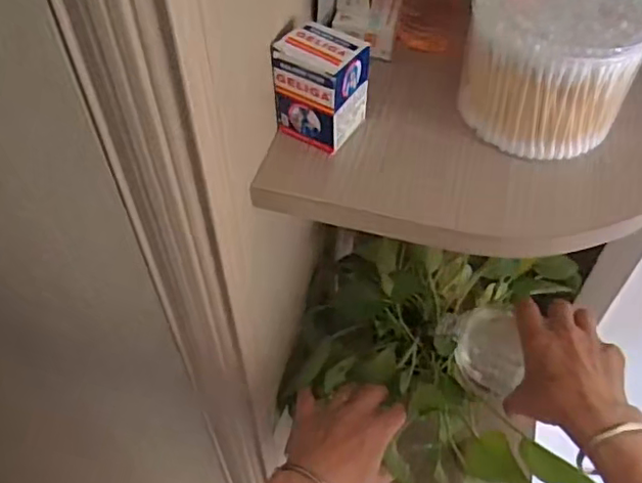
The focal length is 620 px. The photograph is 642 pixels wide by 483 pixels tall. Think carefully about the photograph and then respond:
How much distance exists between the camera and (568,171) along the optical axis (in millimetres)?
363

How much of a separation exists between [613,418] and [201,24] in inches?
14.45

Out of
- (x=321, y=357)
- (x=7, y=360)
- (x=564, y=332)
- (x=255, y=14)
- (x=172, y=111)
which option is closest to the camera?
(x=172, y=111)

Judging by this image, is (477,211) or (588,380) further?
(588,380)

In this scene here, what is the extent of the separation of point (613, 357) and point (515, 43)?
28.1 centimetres

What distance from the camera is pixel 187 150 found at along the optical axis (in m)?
0.288

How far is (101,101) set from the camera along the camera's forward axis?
0.278 meters

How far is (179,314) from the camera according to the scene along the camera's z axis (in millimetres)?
408

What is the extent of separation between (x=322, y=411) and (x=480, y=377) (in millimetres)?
156

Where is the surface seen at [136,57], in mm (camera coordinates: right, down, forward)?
(-74, -74, 248)

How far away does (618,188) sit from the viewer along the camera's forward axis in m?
0.352

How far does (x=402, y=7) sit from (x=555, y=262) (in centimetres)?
30.4

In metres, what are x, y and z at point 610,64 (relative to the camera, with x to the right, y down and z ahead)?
(0.152, -0.092, 0.323)

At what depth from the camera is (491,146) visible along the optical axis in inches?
14.83

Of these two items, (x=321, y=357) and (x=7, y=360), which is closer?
(x=321, y=357)

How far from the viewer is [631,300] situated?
1.007 meters

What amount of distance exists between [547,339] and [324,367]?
191 millimetres

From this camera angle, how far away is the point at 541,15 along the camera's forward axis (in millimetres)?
339

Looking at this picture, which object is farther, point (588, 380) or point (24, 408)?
point (24, 408)

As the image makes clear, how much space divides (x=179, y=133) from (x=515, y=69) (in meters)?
0.183

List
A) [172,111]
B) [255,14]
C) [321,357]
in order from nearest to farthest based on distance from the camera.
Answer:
1. [172,111]
2. [255,14]
3. [321,357]

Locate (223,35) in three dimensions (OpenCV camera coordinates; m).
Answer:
(-0.044, -0.092, 0.276)

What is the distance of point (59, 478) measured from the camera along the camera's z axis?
1435 mm
